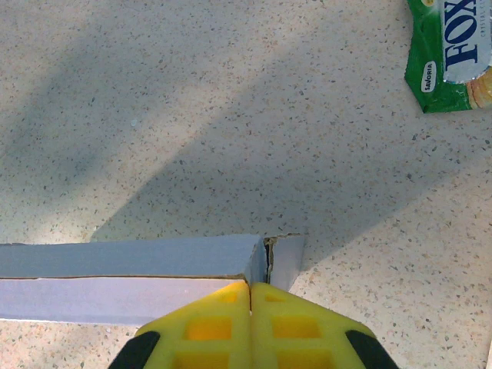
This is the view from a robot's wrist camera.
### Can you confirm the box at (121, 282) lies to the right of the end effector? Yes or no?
No

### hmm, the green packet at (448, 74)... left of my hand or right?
right

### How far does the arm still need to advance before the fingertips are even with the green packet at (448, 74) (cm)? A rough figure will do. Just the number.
17

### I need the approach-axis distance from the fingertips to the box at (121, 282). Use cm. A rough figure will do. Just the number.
1

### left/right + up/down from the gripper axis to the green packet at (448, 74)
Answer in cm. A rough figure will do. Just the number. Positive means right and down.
15, -5

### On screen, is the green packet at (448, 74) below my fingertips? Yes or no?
No

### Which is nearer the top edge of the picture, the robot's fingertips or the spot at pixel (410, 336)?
The robot's fingertips

